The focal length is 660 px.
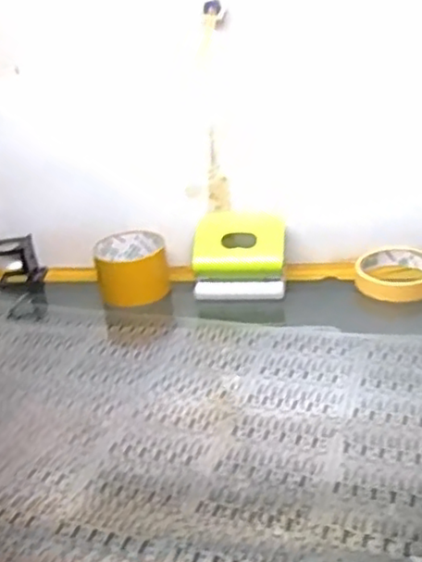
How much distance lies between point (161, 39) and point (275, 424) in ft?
1.886

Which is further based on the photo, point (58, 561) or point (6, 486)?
point (6, 486)

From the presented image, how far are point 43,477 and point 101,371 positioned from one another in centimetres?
14.6

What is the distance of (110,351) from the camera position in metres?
0.667

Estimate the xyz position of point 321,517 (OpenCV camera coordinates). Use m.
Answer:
(0.076, 0.162, 0.438)

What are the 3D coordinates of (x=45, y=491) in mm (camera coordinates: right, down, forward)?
(-126, 161, 486)

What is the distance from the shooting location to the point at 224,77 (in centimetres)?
90.6

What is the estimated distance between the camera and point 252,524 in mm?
438

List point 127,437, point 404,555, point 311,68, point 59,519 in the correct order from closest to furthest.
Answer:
point 404,555, point 59,519, point 127,437, point 311,68

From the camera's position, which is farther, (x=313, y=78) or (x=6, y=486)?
(x=313, y=78)

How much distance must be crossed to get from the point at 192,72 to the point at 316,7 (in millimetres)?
182

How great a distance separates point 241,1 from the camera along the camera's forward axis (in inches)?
34.67

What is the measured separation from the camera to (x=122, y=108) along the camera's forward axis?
37.84 inches

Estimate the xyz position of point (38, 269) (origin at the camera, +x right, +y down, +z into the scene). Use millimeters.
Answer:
(-225, -12, 861)

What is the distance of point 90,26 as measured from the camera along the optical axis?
3.015 ft

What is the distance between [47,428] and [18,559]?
0.140 m

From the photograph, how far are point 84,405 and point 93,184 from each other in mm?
437

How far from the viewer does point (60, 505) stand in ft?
1.538

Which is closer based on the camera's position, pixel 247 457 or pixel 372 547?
pixel 372 547

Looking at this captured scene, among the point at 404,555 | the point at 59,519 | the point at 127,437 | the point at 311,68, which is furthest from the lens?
the point at 311,68

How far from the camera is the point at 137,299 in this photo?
0.764m

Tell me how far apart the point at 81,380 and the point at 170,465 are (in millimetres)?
157

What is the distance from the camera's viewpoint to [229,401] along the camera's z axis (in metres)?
0.569
